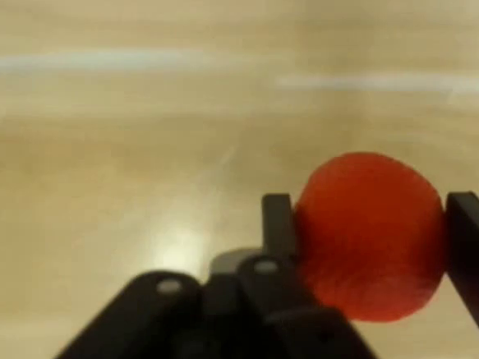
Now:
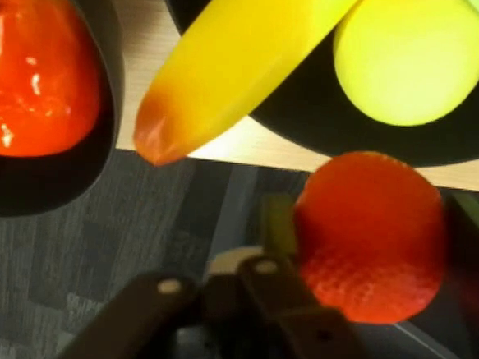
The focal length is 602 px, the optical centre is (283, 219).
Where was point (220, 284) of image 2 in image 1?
on the gripper
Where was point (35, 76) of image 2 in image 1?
out of view
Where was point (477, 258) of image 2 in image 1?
on the gripper
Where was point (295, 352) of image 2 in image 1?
on the gripper
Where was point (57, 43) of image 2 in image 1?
out of view
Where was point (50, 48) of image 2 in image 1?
out of view
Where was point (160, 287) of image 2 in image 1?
on the gripper
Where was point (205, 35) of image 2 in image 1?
out of view
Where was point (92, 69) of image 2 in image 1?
out of view
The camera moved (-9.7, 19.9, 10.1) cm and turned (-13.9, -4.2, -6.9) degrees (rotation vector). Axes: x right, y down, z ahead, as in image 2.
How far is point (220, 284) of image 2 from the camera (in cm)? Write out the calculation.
Same point in image 1: it moves with the camera, so can't triangulate
Depth ≈ 12.5 cm
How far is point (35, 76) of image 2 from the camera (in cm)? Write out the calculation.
Same point in image 1: out of view, so can't triangulate
Depth ≈ 24.3 cm
